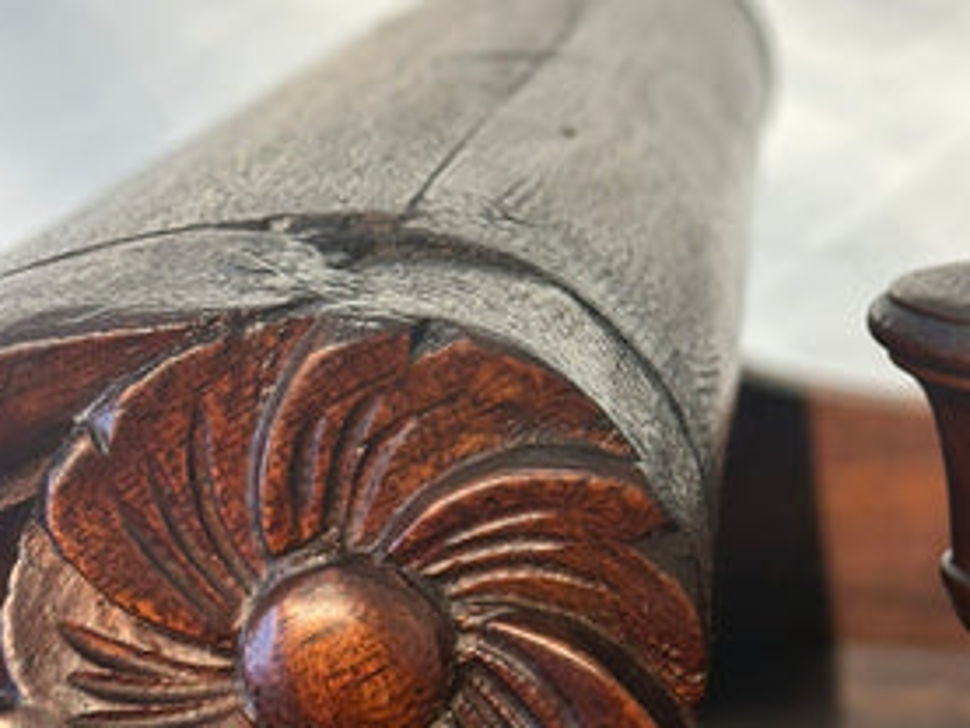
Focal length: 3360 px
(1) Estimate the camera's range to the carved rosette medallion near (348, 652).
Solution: 15.8 in
